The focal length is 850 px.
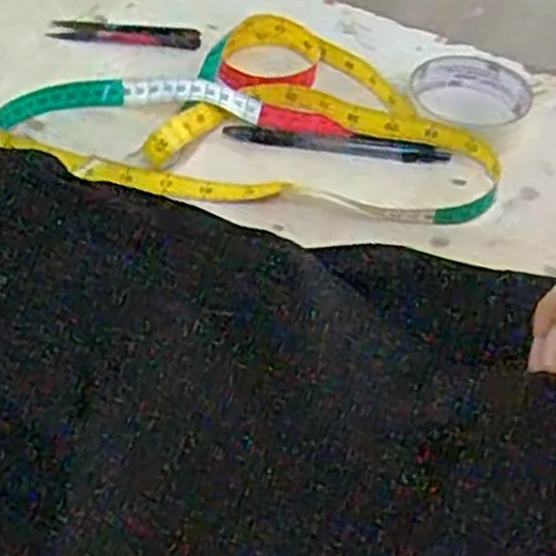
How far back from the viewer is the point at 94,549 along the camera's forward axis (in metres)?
0.365

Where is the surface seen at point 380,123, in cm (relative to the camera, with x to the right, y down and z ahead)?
(6.5, -9.9, 54.8)

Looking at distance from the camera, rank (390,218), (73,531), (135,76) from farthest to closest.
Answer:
(135,76) > (390,218) > (73,531)

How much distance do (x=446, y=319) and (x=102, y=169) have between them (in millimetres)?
245

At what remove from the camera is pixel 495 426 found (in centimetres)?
36.9

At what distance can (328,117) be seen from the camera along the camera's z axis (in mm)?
560

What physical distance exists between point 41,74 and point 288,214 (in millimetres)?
222

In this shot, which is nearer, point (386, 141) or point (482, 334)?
point (482, 334)

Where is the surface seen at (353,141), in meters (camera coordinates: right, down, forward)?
(0.049, -0.089, 0.553)

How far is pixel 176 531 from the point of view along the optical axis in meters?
0.372

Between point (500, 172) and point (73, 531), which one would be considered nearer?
point (73, 531)

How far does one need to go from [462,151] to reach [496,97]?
0.279 feet

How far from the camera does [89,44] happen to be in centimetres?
62.3

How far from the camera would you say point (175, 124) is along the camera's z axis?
518mm

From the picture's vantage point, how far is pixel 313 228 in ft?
1.684

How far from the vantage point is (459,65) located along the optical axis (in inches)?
23.39

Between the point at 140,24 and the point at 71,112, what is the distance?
117mm

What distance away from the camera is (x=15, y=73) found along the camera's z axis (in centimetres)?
59.4

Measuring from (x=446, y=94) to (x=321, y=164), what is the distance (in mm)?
121

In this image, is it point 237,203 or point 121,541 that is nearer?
point 121,541

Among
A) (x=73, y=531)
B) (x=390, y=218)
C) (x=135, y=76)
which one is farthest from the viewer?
(x=135, y=76)

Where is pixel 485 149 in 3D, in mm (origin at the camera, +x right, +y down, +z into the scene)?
(127, -79, 528)

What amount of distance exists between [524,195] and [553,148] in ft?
0.188
